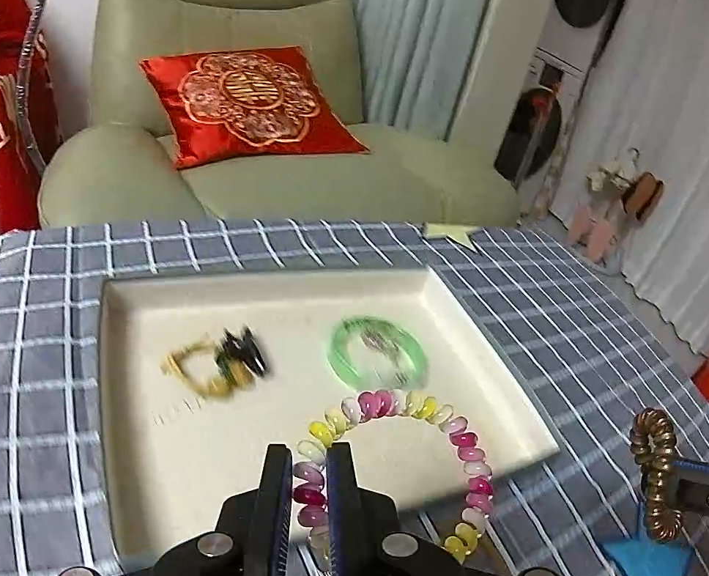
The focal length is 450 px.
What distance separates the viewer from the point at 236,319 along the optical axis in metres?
0.341

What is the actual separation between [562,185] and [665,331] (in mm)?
1009

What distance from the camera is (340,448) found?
11.3cm

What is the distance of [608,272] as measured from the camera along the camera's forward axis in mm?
2202

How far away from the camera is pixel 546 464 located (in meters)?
0.309

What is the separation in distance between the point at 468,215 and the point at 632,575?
0.756 m

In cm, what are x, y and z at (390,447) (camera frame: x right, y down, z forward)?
(2.5, 10.4, 28.4)

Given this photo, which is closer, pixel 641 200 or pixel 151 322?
pixel 151 322

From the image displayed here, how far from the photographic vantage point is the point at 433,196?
2.986 ft

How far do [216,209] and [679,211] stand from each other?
2248 mm

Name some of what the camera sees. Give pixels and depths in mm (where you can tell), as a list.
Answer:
- green bangle [377, 350]
- checked-cloth table [27, 426]: 214 mm
- white tray [188, 484]: 224 mm
- pastel bead bracelet [409, 407]

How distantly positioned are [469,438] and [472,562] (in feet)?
0.474

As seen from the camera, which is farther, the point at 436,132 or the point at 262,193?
the point at 436,132

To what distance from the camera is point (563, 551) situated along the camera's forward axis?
0.249m

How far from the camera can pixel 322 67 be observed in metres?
1.199

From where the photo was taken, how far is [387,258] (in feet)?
1.591

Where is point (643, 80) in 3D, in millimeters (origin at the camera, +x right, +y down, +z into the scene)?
(1572, -1155, 1893)

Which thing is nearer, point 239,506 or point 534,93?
point 239,506
